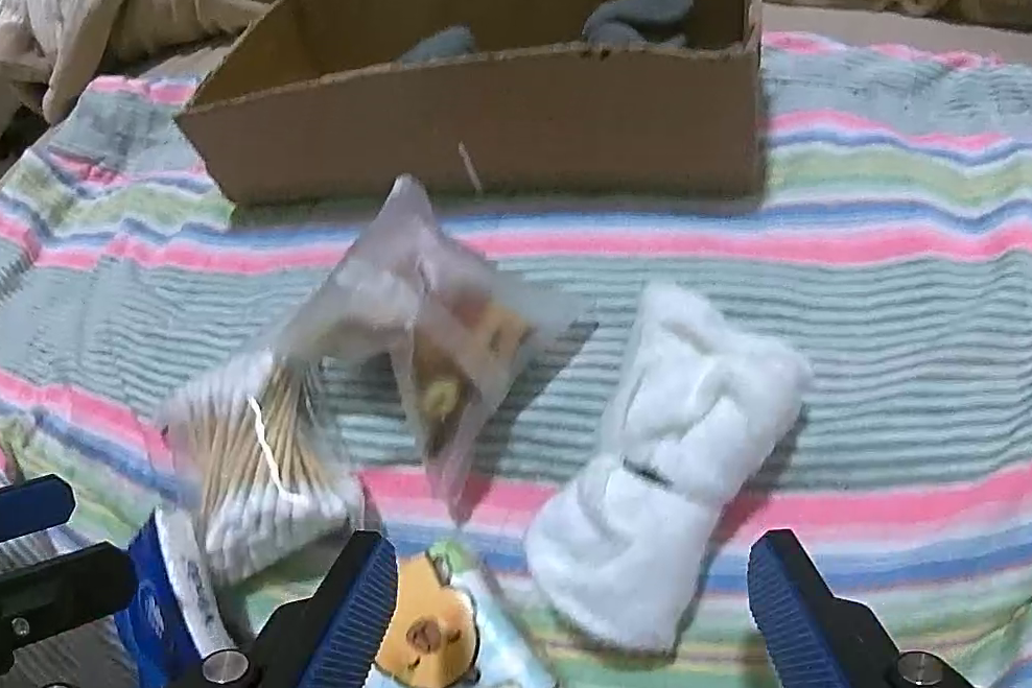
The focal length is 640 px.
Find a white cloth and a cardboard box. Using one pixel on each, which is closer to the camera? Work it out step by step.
White cloth: at (706, 399), depth ≈ 15.6 cm
Cardboard box: at (306, 112), depth ≈ 22.8 cm
Depths: 15.6 < 22.8
Answer: white cloth
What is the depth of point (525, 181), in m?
0.25
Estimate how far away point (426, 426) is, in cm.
18.0
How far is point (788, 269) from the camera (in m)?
0.21
